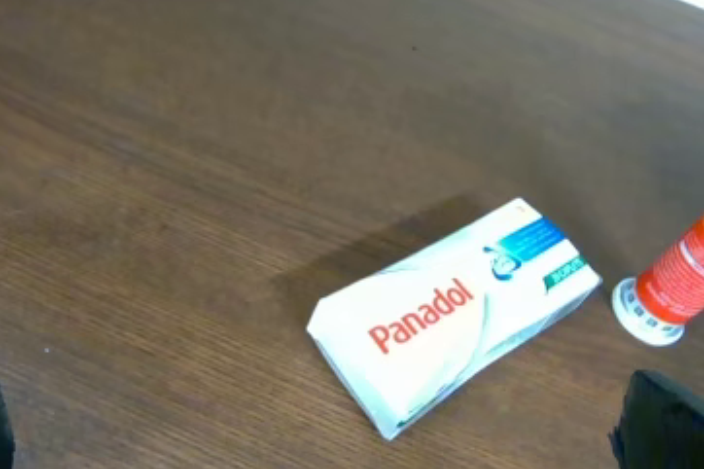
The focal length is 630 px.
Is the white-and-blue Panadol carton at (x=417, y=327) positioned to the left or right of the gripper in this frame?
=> Right.
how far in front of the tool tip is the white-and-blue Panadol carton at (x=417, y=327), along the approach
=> Roughly 11.4 centimetres ahead of the tips.
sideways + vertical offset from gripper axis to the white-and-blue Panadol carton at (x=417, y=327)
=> It's 3.6 centimetres right and 7.6 centimetres down.
